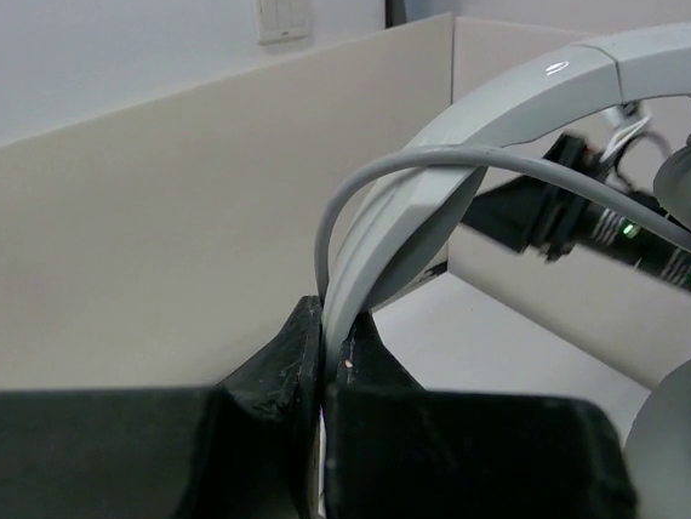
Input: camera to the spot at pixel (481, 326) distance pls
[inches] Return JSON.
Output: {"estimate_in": 38.0}
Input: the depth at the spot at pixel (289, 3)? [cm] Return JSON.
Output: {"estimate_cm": 70.5}
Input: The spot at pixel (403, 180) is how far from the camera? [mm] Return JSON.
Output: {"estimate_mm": 99}
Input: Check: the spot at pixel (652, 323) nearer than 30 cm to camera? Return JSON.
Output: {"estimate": false}
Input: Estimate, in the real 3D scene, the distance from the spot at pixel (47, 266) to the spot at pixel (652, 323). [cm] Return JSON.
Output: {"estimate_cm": 91.2}
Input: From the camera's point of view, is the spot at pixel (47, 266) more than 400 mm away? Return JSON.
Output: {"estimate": true}
